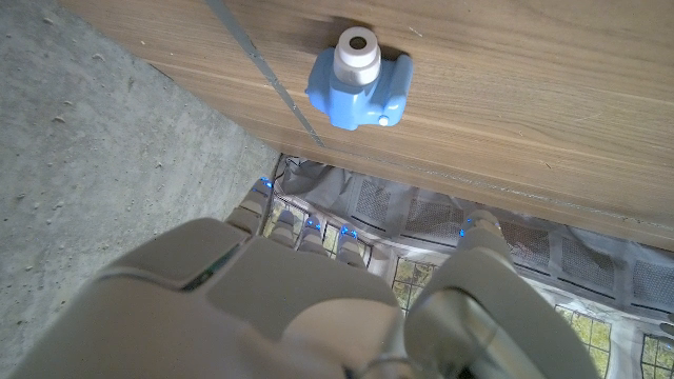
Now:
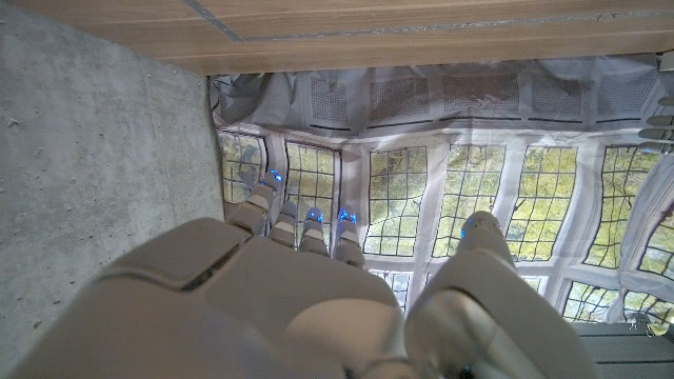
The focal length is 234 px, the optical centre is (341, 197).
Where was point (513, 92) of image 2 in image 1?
[543, 247]
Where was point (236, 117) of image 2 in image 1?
[293, 190]
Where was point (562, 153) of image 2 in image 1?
[594, 324]
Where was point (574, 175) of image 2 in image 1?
[608, 354]
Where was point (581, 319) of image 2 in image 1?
out of view
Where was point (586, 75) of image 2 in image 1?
[618, 254]
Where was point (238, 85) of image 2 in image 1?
[303, 167]
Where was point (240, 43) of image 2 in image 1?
[322, 148]
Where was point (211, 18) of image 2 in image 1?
[313, 134]
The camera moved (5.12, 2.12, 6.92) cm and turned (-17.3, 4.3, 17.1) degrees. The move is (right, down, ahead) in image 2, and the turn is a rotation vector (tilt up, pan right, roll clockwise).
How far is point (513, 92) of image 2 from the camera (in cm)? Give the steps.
Match in image 1: (543, 247)
Lens distortion: small, but non-square pixels can throw off triangulation
Depth by eye ≈ 64.6 cm
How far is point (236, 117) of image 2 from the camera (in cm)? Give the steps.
Match in image 1: (293, 190)
Lens distortion: small
With the camera's turn undone = (293, 190) rotated by (17.3, -4.3, -17.1) degrees = (261, 135)
Disparity in x = 261 − 236 = 25 px
Pixels from centre = 261 − 341 = -80 px
Depth = (focal length × move right − pixels from centre × move ahead) / disparity = (234 × 5.12 − (-80) × 6.92) / 25 = (1198.08 − (-553.6)) / 25 = 1751.68 / 25 = 70.1 cm
